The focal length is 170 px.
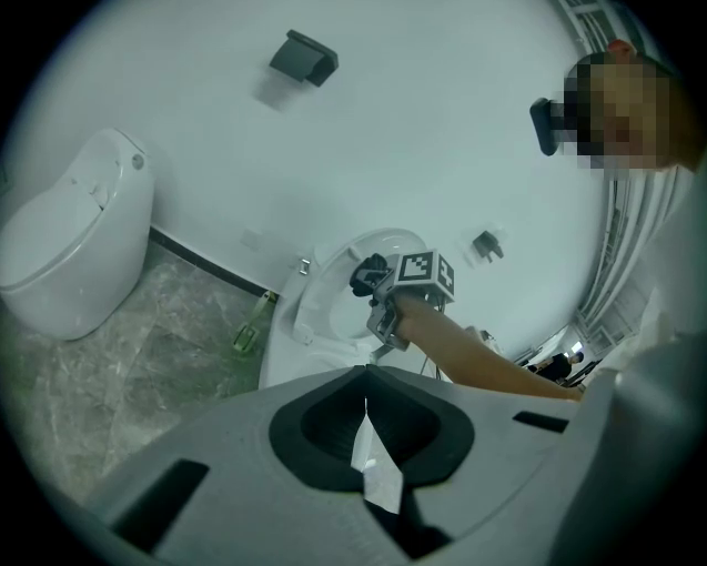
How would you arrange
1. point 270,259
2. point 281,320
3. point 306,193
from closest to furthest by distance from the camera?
point 281,320
point 306,193
point 270,259

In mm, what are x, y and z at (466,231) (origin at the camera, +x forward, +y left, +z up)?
(740, -577, 266)

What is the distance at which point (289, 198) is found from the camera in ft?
1.990

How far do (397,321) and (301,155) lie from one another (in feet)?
2.072

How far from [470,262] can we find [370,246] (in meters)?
0.794

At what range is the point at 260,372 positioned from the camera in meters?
0.663

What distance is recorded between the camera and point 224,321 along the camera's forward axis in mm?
709

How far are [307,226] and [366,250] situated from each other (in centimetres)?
39.6

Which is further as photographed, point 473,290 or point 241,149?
point 473,290

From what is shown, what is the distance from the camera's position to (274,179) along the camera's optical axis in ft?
1.811

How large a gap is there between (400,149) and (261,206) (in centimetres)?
58.9

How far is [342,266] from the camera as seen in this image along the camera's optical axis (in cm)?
41.6

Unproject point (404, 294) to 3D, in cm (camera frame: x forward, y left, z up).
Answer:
(25.5, -8.0, -1.8)

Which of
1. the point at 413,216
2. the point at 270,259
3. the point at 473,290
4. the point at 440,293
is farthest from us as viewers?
the point at 473,290

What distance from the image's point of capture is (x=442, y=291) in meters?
0.225

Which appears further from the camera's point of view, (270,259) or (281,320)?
(270,259)

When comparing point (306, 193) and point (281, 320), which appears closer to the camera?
point (281, 320)

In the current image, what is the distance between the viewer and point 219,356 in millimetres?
597

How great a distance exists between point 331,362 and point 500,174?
42.38 inches

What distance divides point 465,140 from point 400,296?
730mm

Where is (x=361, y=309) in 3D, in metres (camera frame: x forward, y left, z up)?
(0.551, -0.026, -0.087)

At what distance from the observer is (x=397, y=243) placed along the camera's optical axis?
0.425m

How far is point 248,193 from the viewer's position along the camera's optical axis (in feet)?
1.877
